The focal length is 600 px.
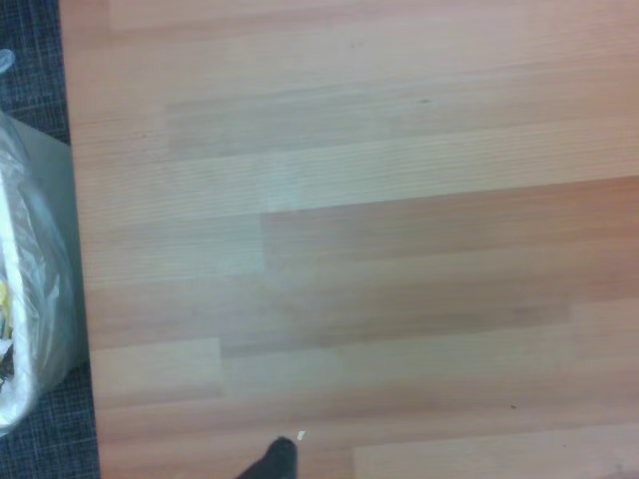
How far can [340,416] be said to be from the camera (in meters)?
0.47

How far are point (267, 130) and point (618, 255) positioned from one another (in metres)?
0.29

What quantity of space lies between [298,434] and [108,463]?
153 mm

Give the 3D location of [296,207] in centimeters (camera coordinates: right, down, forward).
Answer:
(-2.6, -2.9, 47.7)

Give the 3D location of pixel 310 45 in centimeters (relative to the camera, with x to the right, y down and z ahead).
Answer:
(-1.4, -15.9, 48.2)

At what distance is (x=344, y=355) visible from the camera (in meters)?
0.47

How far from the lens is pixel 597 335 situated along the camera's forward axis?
472mm

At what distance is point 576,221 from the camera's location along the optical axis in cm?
47.0

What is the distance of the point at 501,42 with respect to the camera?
0.48 metres

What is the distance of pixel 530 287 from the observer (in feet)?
1.55

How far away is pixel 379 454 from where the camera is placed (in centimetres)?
47.3

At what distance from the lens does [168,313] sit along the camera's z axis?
47.7 cm

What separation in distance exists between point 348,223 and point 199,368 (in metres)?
0.17

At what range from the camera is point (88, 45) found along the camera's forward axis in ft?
1.59

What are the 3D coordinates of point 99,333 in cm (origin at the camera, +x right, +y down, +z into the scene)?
(-18.2, 7.2, 48.0)

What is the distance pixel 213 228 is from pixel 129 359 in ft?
0.41

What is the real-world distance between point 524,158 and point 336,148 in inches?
5.87
